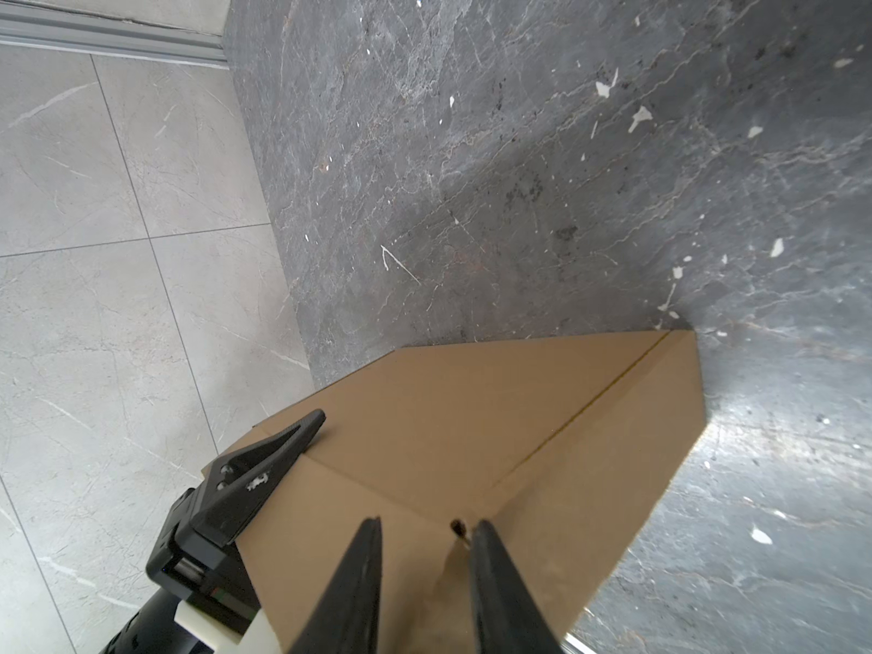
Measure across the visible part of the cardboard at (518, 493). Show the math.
True size ≈ 18.9 cm
Opposite edges: (259, 512), (668, 483)
Apparent size = √((668 - 259)² + (512 - 483)²) = 410 px
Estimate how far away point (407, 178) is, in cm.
32.2
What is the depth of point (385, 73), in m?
0.309
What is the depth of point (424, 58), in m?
0.271
